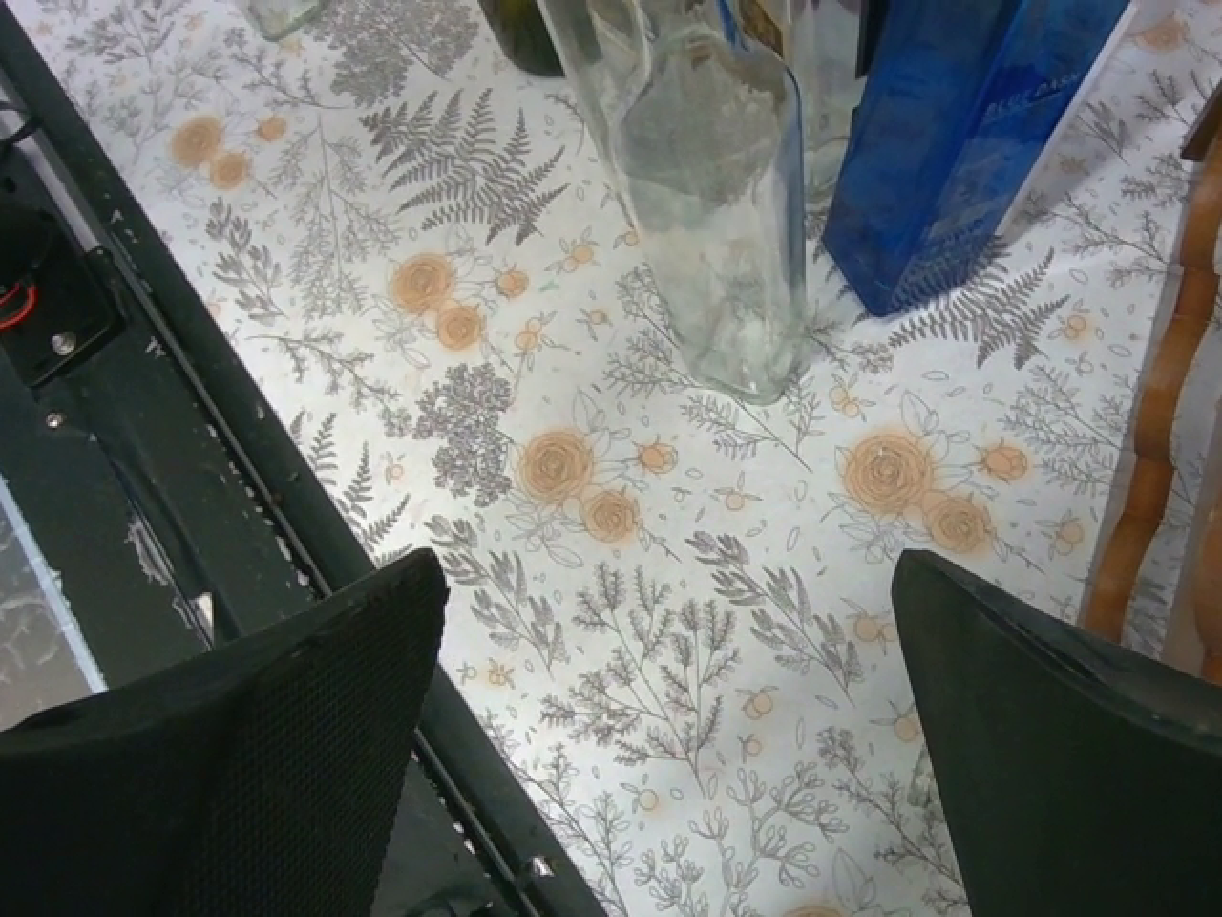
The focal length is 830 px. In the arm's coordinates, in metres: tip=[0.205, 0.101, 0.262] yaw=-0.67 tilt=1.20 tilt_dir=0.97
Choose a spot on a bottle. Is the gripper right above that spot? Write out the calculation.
Bottle: pixel (705, 128)
Spot straight below the gripper: (765, 676)
Gap right in the picture ≈ -0.001 m
Gap up in the picture ≈ 0.151 m
Picture right, in the arm's axes = (cos(yaw), sin(yaw)) = (cos(-0.67), sin(-0.67)) = (0.784, -0.621)
Picture up, in the arm's axes = (-sin(yaw), cos(yaw)) = (0.621, 0.784)
Move = gap right × picture right + gap up × picture up = -0.001 × (0.784, -0.621) + 0.151 × (0.621, 0.784) = (0.093, 0.119) m
Goal = tip + move = (0.205, 0.101) + (0.093, 0.119) = (0.298, 0.220) m
Length of the move = √(0.093² + 0.119²) = 0.151 m
Lined up (within 0.02 m)? 0.151 ≥ 0.02, so no
